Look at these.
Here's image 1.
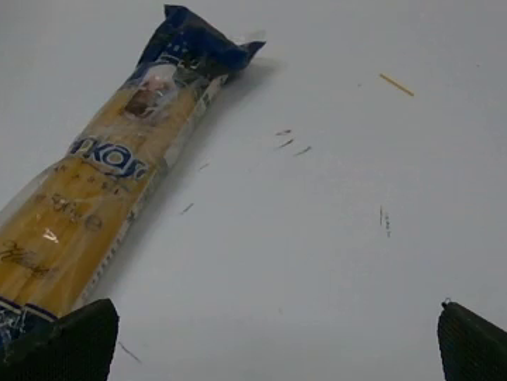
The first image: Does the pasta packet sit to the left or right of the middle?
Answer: left
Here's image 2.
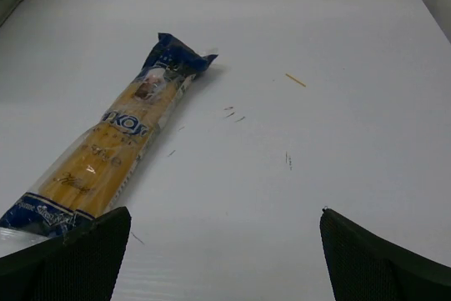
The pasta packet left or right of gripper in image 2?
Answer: left
